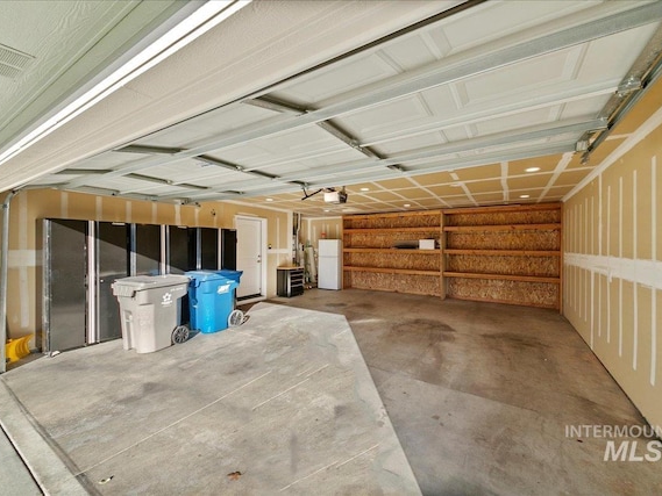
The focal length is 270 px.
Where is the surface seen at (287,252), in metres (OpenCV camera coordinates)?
(-1.21, 0.12, 7.76)

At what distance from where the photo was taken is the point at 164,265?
4.51 metres

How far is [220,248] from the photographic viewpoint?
17.7 feet

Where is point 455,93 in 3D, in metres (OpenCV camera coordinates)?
(0.73, -0.91, 1.57)

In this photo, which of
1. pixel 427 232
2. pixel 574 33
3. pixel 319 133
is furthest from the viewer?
pixel 427 232

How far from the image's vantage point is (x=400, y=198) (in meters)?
5.52

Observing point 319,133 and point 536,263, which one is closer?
point 319,133

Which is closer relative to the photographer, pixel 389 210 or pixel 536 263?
pixel 536 263

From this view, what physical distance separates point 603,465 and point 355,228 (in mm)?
7264

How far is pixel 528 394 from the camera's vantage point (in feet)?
8.22

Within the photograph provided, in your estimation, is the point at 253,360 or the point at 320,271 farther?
the point at 320,271

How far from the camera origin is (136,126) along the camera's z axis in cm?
139

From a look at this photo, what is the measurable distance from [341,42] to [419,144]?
1.80m

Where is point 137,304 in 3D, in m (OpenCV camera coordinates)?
(-2.43, 0.72, 3.48)

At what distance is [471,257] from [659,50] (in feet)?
20.6

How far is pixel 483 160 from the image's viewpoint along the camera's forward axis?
8.76 ft

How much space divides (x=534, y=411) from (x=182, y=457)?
2705 millimetres

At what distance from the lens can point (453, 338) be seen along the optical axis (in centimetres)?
407

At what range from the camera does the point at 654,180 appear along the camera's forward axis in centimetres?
205

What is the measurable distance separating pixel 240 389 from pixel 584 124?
3.57 meters

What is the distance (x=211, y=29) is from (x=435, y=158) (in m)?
2.46

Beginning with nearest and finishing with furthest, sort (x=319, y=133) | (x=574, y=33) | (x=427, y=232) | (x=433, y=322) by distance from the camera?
(x=574, y=33) < (x=319, y=133) < (x=433, y=322) < (x=427, y=232)

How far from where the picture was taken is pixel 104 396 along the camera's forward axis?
2.53m
